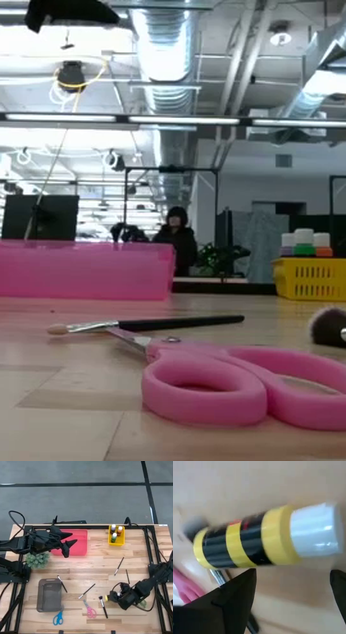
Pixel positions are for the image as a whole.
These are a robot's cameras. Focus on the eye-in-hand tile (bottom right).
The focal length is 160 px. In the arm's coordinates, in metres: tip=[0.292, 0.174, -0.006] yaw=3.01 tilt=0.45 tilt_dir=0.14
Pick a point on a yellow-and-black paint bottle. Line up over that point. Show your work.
Yellow-and-black paint bottle: at (265, 538)
Going straight down, the gripper lands at: (299, 568)
Gap right in the image ≈ -0.011 m
Gap up in the image ≈ 0.034 m
Image right, in the arm's axes = (cos(yaw), sin(yaw)) = (cos(3.01), sin(3.01)) = (-0.991, 0.131)
Image up, in the arm's axes = (-sin(yaw), cos(yaw)) = (-0.131, -0.991)
Move = gap right · image right + gap up · image up = -0.011 · (-0.991, 0.131) + 0.034 · (-0.131, -0.991) = (0.006, -0.035) m
Target = tip + move = (0.292, 0.174) + (0.006, -0.035) = (0.298, 0.139) m
Length of the move = √(0.006² + (-0.035)²) = 0.036 m
Lined up before moving (within 0.02 m)? 0.036 ≥ 0.02, so no
